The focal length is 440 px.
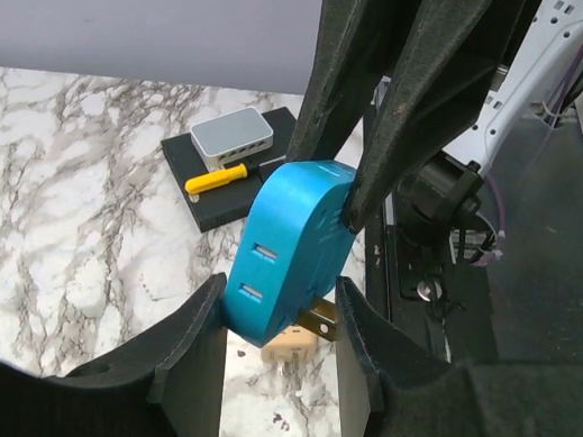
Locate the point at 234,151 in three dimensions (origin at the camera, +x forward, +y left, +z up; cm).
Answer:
(60.7, 7.8, 9.2)

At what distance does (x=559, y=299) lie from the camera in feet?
1.77

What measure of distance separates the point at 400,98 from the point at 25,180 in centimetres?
63.0

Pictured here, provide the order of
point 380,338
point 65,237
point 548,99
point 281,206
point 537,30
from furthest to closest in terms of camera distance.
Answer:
point 548,99
point 65,237
point 537,30
point 281,206
point 380,338

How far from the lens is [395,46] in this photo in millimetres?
167

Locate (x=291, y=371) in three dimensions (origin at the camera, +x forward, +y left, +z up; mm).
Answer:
(475, 0, -167)

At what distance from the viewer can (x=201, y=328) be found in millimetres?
98

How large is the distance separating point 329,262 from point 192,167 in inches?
19.48

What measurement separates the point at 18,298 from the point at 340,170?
508mm

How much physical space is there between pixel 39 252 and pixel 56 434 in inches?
22.75

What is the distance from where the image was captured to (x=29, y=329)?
1.605 feet

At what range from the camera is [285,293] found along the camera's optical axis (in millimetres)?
127

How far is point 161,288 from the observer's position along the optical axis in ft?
1.73

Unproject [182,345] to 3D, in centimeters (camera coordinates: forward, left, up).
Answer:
(8.8, 2.2, -2.5)

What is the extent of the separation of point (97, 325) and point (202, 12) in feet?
1.60

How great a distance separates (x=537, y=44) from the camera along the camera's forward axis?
1.380 feet

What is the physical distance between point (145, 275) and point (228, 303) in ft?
1.43

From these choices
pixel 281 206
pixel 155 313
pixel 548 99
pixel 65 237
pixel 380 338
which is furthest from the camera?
pixel 548 99

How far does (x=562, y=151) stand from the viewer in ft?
2.30

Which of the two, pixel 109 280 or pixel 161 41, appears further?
pixel 161 41

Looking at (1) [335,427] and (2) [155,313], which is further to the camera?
(2) [155,313]

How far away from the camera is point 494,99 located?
17.33 inches

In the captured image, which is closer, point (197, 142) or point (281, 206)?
point (281, 206)
